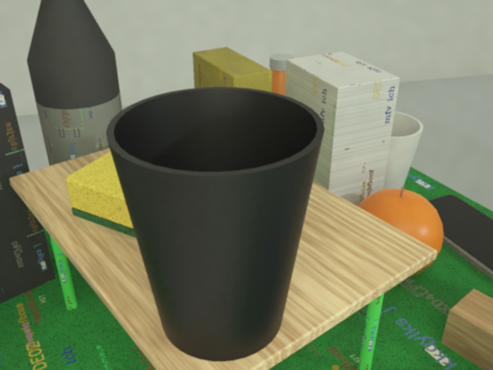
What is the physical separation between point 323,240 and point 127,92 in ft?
9.959

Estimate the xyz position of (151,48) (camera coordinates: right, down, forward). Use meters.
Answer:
(-0.569, -0.818, 3.103)

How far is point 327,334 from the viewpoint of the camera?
1.401 ft

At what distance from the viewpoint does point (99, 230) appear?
0.339 m

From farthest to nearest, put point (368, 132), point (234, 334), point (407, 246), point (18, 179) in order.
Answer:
point (368, 132) > point (18, 179) > point (407, 246) > point (234, 334)

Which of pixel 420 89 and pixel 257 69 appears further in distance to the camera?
pixel 420 89

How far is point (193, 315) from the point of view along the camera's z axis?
0.228 metres

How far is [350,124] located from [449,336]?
0.196 meters

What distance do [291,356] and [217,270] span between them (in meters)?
0.227

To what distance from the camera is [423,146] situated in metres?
2.748

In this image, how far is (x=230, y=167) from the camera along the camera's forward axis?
0.272 meters

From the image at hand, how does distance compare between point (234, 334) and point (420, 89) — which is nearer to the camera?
point (234, 334)

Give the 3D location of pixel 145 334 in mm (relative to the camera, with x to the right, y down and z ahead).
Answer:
(-51, 75, 261)

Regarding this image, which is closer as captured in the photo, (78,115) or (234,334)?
(234,334)

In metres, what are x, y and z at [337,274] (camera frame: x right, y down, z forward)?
(0.053, 0.052, 0.301)

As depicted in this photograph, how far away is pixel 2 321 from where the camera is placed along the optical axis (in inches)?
17.31

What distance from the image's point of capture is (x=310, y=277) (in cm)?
29.9

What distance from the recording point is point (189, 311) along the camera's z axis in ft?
0.747

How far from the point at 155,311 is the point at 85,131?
0.241 metres

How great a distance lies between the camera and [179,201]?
0.620 feet

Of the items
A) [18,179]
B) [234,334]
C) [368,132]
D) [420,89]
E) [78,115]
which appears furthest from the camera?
[420,89]

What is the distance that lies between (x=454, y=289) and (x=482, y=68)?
3.718 meters

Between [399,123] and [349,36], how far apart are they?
116.23 inches
